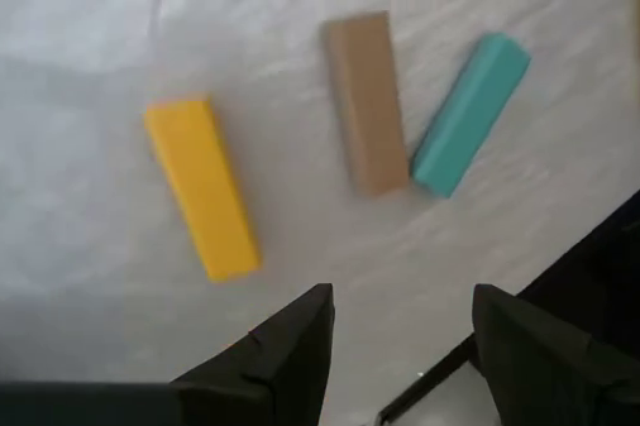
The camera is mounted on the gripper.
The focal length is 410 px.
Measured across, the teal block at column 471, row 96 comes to 0.026 meters.
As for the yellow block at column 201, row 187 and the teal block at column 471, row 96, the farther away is the teal block.
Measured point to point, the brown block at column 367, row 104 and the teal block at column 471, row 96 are 0.050 meters apart.
